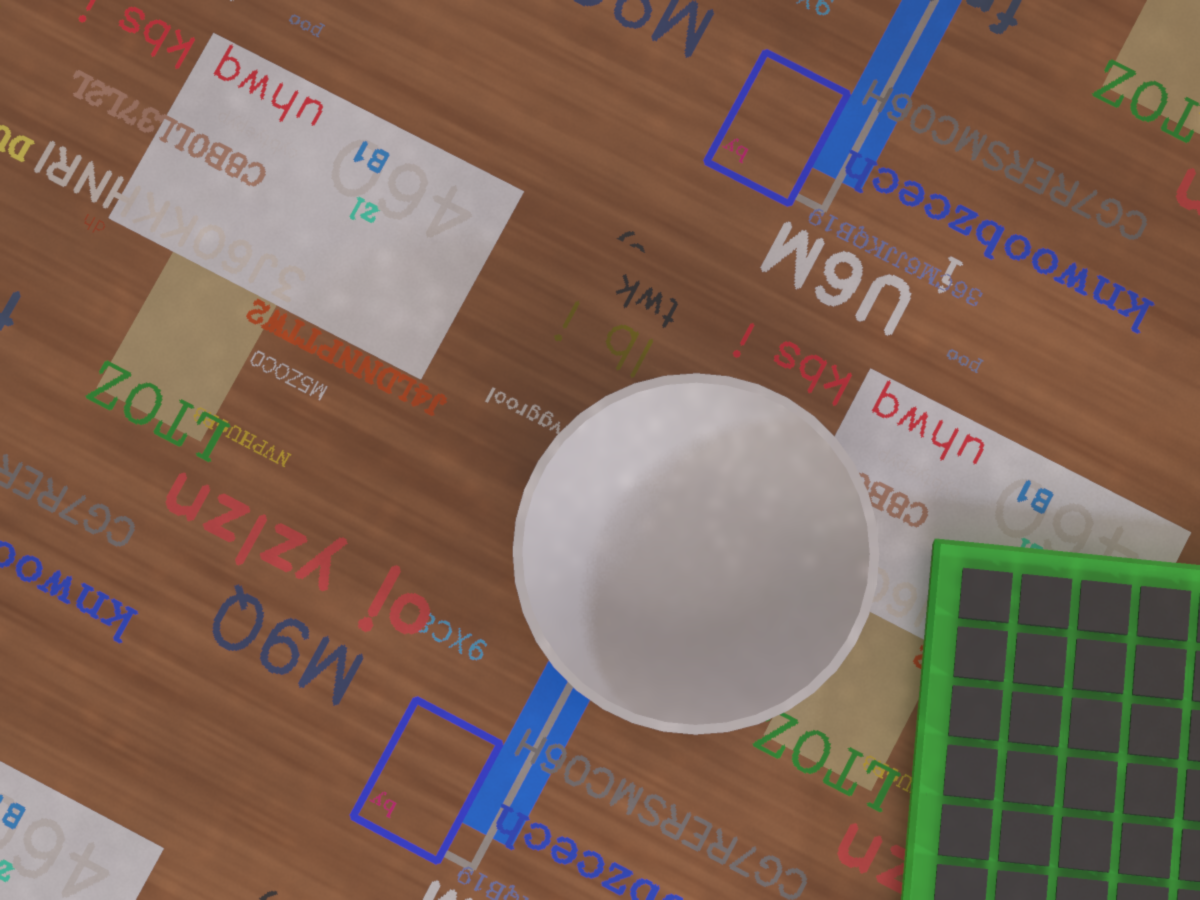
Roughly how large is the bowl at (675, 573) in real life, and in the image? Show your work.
True size ≈ 11.5 cm
Edge pixels: (568, 681), (823, 426)
Size in the image = √((823 - 568)² + (681 - 426)²) = 361 px
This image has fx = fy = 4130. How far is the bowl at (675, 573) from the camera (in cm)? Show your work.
Depth = focal length · true size / size in the image = 4130 · 11.5 / 361 = 131.6 cm
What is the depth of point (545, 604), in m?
1.311
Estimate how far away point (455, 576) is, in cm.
133.5
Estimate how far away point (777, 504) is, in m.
1.334
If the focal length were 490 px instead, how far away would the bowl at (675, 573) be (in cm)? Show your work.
Depth = focal length · true size / size in the image = 490 · 11.5 / 361 = 15.6 cm
